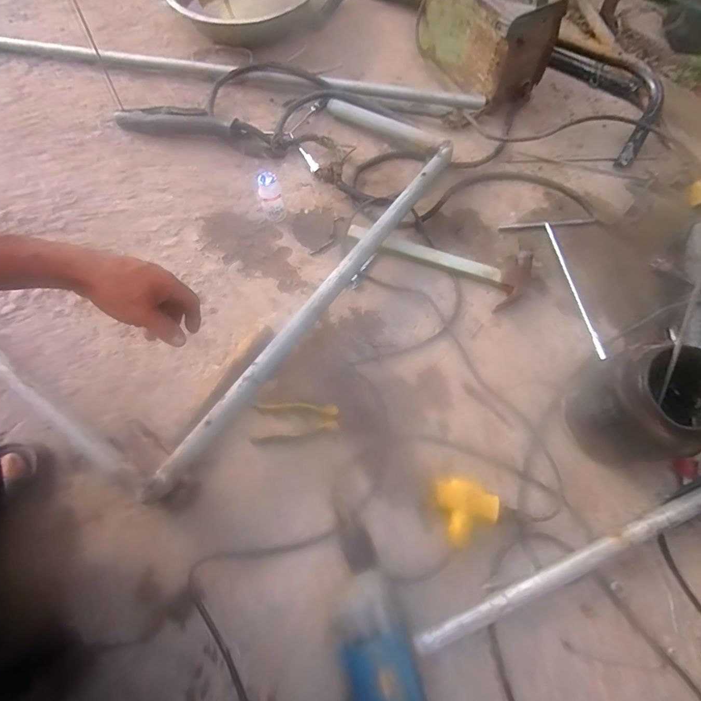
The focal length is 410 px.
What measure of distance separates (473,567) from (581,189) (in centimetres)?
74.4

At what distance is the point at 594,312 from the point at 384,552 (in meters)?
0.536

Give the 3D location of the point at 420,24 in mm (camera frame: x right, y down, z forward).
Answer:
(167, -788, 992)

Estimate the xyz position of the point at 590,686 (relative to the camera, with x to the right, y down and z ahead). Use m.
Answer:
(0.298, 0.419, 0.546)

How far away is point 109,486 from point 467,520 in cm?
52.4

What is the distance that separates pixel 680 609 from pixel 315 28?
1430 mm

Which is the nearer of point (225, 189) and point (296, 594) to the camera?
point (296, 594)

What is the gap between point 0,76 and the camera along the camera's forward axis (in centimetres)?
96.0

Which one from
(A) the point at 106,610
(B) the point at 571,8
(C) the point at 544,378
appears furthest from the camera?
(B) the point at 571,8

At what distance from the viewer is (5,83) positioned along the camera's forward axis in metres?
0.958

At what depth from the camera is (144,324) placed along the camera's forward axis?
439 mm

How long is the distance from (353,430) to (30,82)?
116.7 cm

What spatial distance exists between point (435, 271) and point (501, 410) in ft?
0.881

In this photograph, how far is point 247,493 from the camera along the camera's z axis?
0.618 meters

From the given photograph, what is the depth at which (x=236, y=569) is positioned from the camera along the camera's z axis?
56.2cm

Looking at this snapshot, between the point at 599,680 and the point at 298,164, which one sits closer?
the point at 599,680

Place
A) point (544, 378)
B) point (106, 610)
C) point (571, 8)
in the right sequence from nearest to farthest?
1. point (106, 610)
2. point (544, 378)
3. point (571, 8)

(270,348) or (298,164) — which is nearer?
(270,348)

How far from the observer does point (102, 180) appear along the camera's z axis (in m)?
0.848

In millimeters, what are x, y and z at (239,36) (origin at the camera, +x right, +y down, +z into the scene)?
(-289, -812, 1036)

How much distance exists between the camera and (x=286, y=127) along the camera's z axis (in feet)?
2.988

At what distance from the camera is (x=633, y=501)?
626 millimetres

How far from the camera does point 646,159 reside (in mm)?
885
